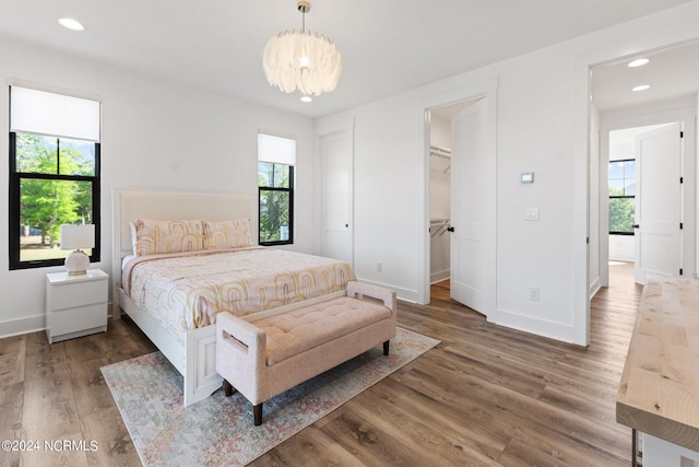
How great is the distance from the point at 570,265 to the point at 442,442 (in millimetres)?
2103

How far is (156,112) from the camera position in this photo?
380cm

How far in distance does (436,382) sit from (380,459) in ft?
2.72

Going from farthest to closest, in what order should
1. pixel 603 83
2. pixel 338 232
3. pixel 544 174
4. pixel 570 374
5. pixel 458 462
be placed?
1. pixel 338 232
2. pixel 603 83
3. pixel 544 174
4. pixel 570 374
5. pixel 458 462

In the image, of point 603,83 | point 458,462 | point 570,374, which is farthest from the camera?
point 603,83

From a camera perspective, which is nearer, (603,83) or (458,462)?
(458,462)

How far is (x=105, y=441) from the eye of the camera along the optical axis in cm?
169

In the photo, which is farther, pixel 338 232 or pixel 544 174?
pixel 338 232

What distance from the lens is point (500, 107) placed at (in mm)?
3367

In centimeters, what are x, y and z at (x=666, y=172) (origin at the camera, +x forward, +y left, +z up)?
(462, -440, 85)

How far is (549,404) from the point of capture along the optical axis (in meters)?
2.03

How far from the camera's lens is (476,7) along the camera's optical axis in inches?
96.7

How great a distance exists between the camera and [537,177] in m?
3.14

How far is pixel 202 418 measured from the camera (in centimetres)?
190

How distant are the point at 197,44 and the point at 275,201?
243cm

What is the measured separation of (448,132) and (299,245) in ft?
10.3

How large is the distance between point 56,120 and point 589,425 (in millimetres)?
4834

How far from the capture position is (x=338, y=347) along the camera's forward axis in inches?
87.3

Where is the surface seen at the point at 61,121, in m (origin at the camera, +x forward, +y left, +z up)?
(3.22, 2.78, 1.08)

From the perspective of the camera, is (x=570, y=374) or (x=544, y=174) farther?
(x=544, y=174)

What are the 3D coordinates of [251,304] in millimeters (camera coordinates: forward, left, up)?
(2330, 683, -496)

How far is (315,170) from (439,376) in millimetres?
3916

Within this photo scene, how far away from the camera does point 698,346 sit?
771 millimetres
